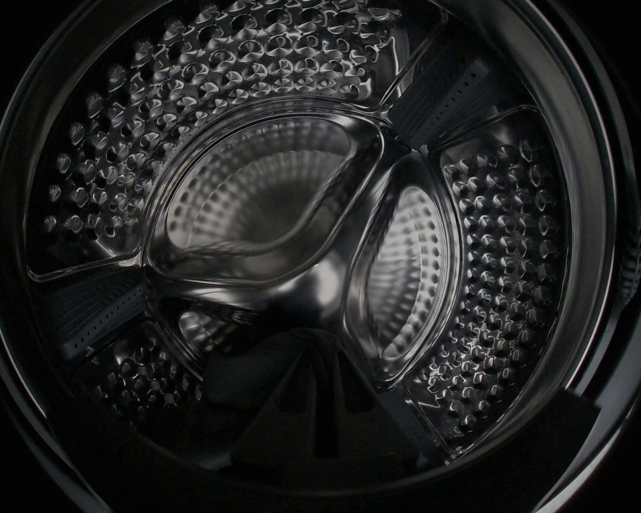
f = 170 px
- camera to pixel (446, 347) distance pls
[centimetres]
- Somewhere near 22.7 cm.
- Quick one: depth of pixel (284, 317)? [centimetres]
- I'd estimate 18.5 cm.
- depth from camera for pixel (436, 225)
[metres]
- Approximately 0.243 m.
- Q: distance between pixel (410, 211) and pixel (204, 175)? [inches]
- Around 11.8 in, point to point.
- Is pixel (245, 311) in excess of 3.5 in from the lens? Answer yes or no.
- yes
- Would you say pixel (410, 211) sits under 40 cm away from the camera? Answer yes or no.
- yes
